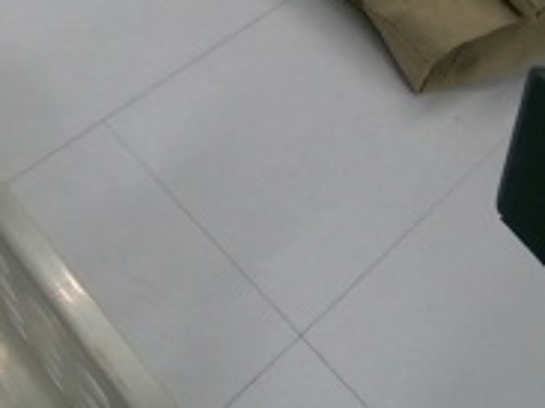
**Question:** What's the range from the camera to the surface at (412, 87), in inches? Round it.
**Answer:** 9 inches

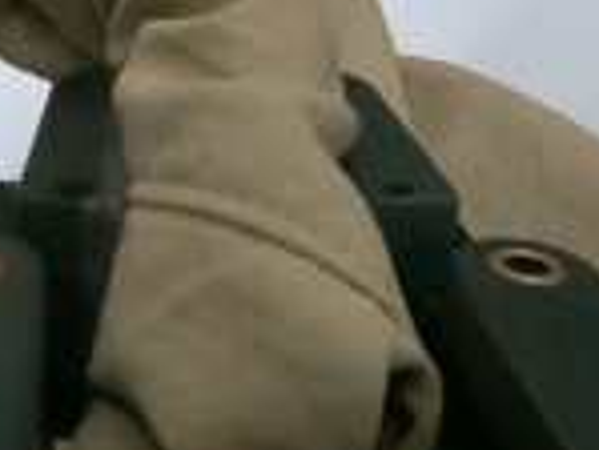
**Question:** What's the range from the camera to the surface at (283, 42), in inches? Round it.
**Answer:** 4 inches

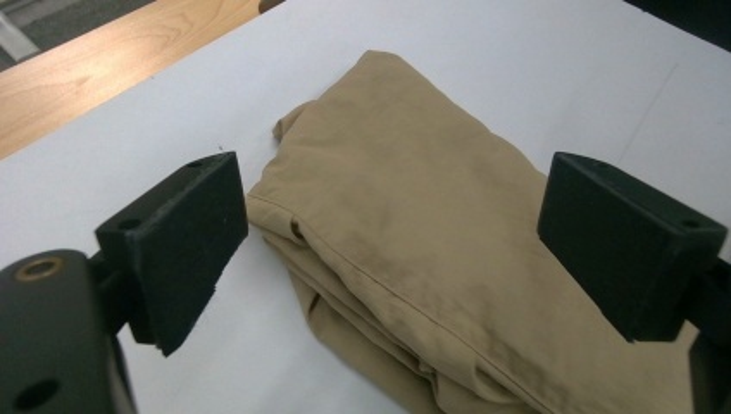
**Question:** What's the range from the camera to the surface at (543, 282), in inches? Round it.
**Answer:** 6 inches

